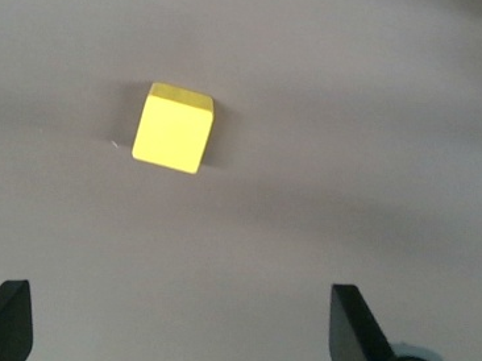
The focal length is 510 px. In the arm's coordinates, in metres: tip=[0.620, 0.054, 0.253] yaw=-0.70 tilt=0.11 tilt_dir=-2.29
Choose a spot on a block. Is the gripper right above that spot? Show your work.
Block: at (174, 128)
Where the gripper would land: (201, 126)
Error right in the image ≈ -0.020 m
Error up in the image ≈ -0.001 m
Image right, in the arm's axes = (cos(yaw), sin(yaw)) = (cos(-0.70), sin(-0.70)) = (0.765, -0.644)
Image up, in the arm's axes = (-sin(yaw), cos(yaw)) = (0.644, 0.765)
Move = error right × image right + error up × image up = -0.020 × (0.765, -0.644) + (-0.001) × (0.644, 0.765) = (-0.016, 0.012) m
New position = tip + move = (0.620, 0.054) + (-0.016, 0.012) = (0.604, 0.066) m
Distance to move = √((-0.016)² + 0.012²) = 0.02000 m
Lined up (within 0.02 m)? 0.02000 ≥ 0.02, so no
